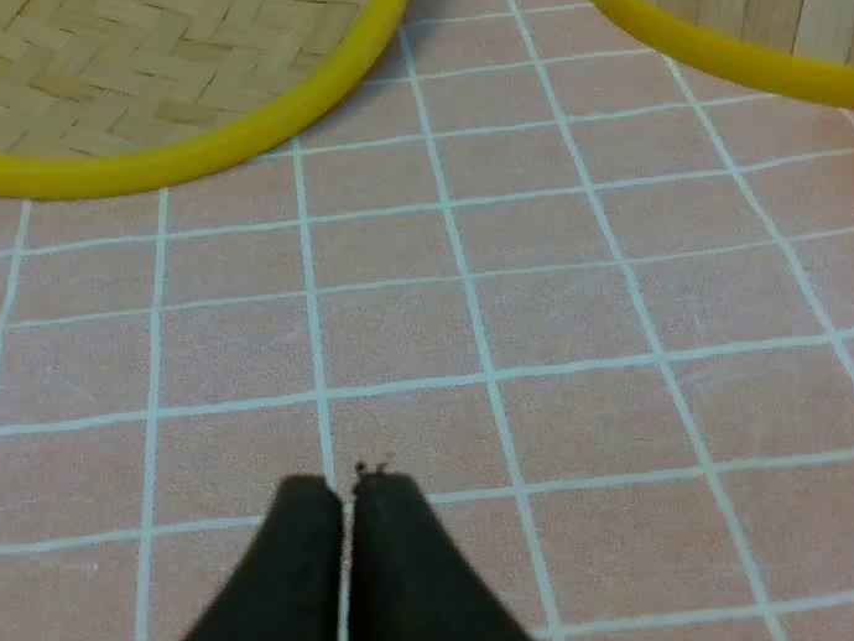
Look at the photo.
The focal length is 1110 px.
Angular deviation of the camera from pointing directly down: 45 deg
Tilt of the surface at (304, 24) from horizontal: 12 deg
